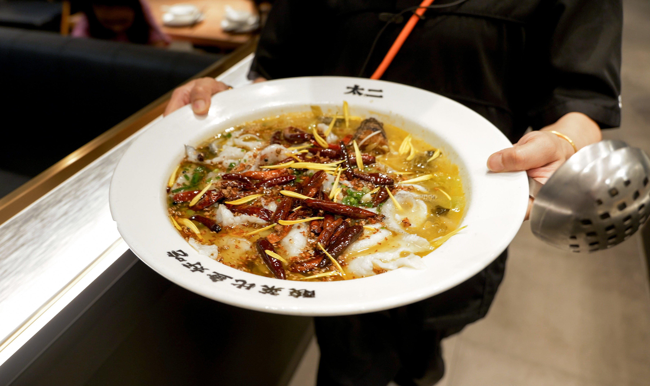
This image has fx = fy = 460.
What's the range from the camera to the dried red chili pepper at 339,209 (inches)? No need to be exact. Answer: 18 inches.
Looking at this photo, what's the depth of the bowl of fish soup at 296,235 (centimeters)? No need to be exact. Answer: 45 centimeters.
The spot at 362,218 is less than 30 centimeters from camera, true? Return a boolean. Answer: False
